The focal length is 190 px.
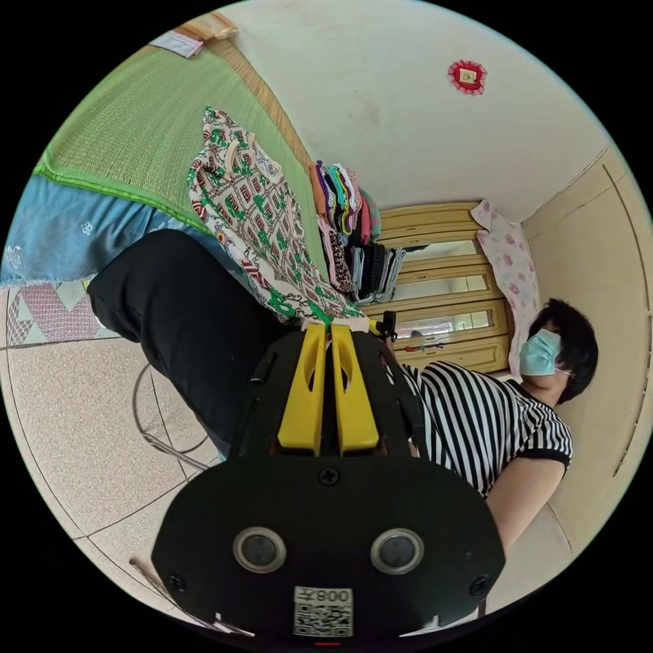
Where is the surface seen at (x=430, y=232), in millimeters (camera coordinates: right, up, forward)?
(1316, 1256, 2086)

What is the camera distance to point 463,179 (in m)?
1.487

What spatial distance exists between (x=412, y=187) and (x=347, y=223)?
1.189 meters

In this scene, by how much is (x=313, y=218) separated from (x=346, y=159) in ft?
2.846

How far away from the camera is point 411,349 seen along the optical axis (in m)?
2.253

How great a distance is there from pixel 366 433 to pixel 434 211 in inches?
114.92

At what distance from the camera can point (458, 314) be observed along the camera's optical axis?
6.883 feet

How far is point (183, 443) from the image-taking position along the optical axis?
91.2 centimetres

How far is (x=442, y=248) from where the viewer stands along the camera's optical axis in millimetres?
2101

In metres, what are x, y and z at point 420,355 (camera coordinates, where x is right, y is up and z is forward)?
(1.131, -0.307, 2.219)

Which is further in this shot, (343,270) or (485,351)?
(485,351)

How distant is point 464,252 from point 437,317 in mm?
955

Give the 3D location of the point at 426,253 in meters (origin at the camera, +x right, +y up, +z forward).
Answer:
(1.264, 0.994, 2.177)

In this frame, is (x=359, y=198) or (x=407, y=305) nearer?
(x=359, y=198)

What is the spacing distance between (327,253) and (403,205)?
1.701 metres

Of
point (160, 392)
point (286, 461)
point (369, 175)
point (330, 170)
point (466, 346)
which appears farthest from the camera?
point (466, 346)

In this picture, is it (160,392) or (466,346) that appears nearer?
(160,392)

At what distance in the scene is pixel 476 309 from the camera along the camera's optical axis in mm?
2003

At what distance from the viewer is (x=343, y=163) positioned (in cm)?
143.8

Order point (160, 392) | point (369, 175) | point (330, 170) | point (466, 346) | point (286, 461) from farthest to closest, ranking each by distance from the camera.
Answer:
point (466, 346) > point (369, 175) > point (330, 170) > point (160, 392) > point (286, 461)

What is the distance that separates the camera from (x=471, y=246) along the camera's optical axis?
195.9 cm

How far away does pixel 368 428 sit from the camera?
0.066m

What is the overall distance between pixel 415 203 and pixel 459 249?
2.819ft
